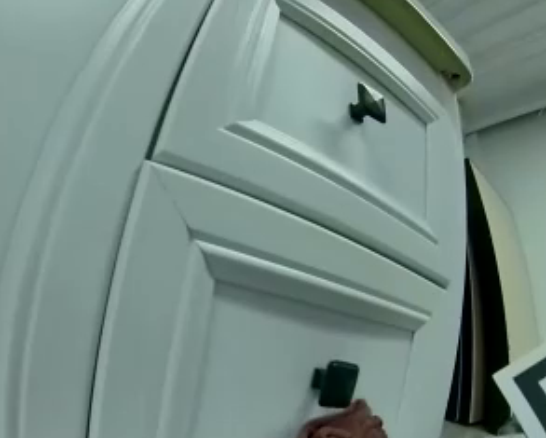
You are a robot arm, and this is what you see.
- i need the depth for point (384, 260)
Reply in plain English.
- 8.5 inches, roughly.
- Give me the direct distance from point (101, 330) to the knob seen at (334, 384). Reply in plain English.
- ~5.5 inches
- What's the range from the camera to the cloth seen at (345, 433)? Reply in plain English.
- About 5.4 inches.
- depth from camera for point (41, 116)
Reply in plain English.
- About 4.9 inches.
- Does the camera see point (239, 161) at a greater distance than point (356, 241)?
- no
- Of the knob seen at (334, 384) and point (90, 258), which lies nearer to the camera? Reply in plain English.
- Point (90, 258) is closer.
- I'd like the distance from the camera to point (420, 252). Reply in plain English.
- Roughly 9.8 inches.
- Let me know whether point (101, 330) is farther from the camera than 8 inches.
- no
